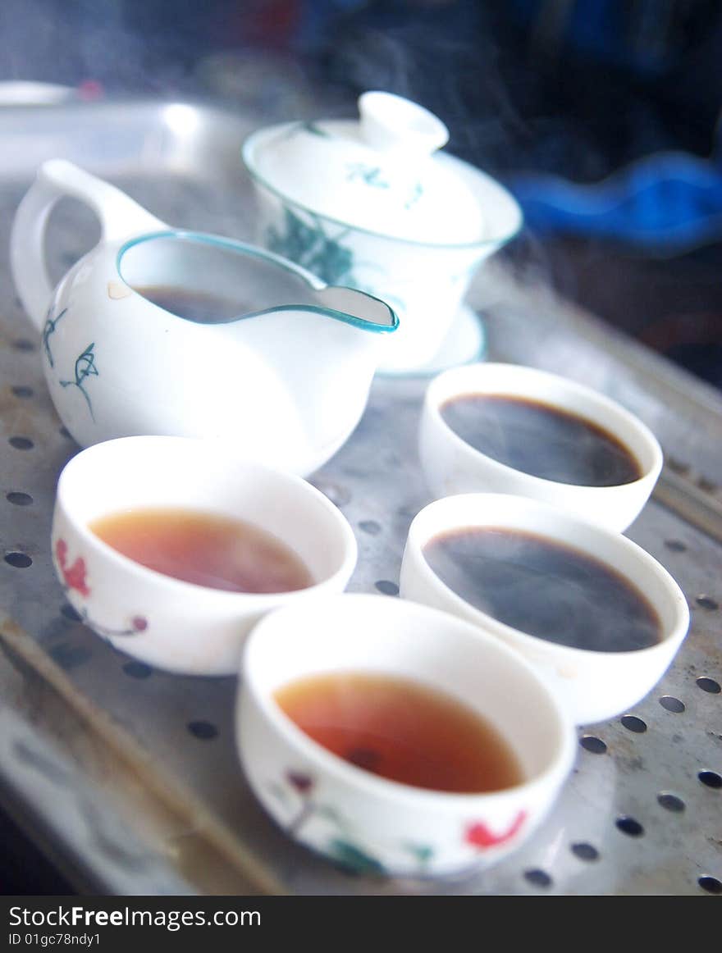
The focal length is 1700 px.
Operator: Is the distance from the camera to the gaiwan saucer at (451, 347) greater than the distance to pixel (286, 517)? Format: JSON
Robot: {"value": true}
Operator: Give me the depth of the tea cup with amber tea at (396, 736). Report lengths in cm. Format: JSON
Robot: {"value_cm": 38.3}
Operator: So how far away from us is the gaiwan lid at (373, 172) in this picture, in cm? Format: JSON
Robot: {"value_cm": 50.0}
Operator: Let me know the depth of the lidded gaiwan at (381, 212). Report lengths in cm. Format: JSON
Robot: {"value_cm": 49.6}
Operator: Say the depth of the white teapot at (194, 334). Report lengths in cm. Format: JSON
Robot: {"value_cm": 43.2}
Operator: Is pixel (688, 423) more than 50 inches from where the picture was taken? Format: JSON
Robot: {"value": false}
